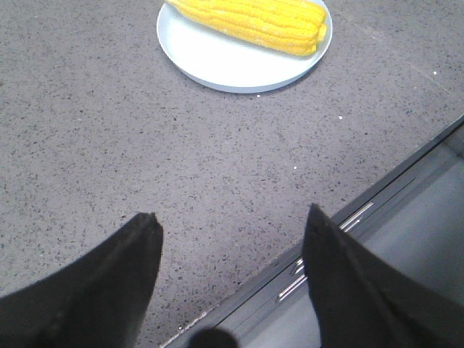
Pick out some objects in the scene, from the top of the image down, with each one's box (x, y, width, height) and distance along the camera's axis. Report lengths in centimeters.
white plate: [157, 0, 176, 93], 36.9 cm
yellow corn cob: [166, 0, 160, 56], 33.9 cm

